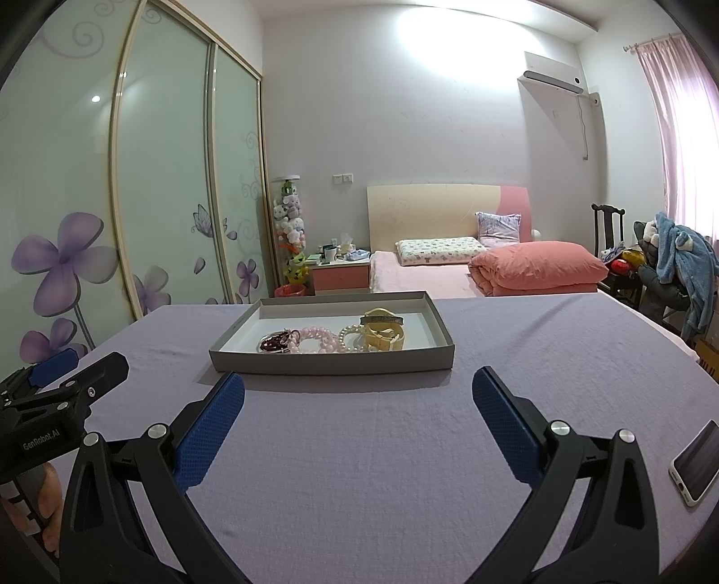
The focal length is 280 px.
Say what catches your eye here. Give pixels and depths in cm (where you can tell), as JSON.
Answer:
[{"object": "dark red bead bracelet", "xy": [274, 344]}, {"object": "lilac cloth", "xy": [360, 449], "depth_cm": 22.2}, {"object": "pink bed", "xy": [432, 274], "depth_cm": 168.7}, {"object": "yellow band", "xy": [382, 335]}, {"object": "white pearl strand", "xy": [348, 337]}, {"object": "shallow grey tray", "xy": [333, 362], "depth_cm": 32.7}]

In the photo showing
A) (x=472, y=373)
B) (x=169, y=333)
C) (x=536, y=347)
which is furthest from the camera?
(x=169, y=333)

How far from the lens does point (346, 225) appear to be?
2.33 meters

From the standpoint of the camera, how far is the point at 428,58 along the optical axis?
70.27 inches

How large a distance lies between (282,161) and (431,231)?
1430 mm

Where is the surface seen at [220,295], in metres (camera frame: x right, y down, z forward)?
(-0.866, 0.024, 1.590)

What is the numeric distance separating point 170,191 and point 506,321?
1464mm

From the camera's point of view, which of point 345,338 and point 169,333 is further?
point 169,333

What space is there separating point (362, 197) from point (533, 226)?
1.62 m

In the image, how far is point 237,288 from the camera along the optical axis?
5.794ft

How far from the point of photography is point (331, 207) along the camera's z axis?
2294 millimetres

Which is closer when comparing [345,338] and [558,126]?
[345,338]

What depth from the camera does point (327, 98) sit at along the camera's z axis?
6.514 ft

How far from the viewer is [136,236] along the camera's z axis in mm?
871

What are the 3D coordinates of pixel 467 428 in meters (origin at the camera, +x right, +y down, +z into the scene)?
(0.104, 0.132, 0.230)

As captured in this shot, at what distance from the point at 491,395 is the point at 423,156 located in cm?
239.4

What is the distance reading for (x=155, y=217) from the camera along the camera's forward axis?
0.99 meters

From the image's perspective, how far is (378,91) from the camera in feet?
6.37
